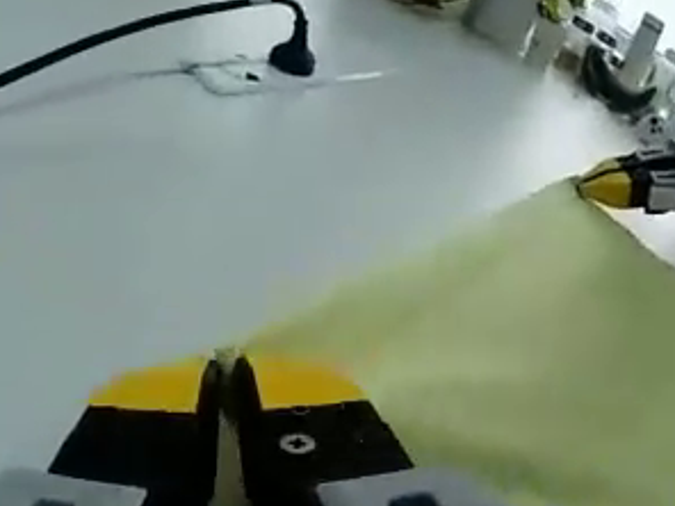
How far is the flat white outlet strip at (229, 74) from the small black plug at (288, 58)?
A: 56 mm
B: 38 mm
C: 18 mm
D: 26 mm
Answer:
A
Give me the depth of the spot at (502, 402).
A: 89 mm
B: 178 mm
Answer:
B
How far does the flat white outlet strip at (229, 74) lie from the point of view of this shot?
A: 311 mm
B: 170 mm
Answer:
A
